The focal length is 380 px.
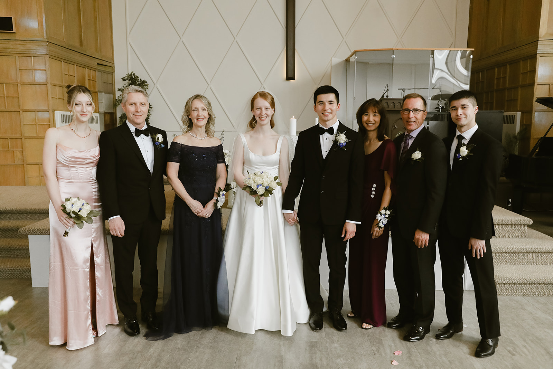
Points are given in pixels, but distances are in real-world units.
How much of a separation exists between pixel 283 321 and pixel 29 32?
6.18m

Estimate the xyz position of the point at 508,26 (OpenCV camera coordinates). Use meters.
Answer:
(4.33, -2.95, 7.08)

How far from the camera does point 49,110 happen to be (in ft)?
20.5

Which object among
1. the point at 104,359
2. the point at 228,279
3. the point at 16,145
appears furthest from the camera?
the point at 16,145

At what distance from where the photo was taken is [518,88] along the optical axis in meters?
6.86

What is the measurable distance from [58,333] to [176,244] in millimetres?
992

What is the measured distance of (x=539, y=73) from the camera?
640cm

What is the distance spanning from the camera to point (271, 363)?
2.44 meters

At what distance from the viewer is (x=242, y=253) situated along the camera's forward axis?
2828 mm

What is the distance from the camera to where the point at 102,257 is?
2742 millimetres

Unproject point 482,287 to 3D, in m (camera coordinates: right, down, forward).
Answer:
(1.36, 0.69, 2.52)

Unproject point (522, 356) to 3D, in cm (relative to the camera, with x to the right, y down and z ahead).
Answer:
(165, 115, 254)

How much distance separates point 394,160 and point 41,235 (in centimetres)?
324

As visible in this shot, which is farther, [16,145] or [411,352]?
[16,145]

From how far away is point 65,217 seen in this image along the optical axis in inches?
98.8

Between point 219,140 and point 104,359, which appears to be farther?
point 219,140

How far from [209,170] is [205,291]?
905 mm

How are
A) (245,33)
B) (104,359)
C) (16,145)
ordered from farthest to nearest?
(245,33) → (16,145) → (104,359)

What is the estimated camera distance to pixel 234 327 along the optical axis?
2820 millimetres

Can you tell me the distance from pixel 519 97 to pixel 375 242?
18.8 feet

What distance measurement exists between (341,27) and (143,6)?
4153mm

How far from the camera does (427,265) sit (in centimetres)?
269

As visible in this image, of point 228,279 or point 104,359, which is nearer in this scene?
point 104,359
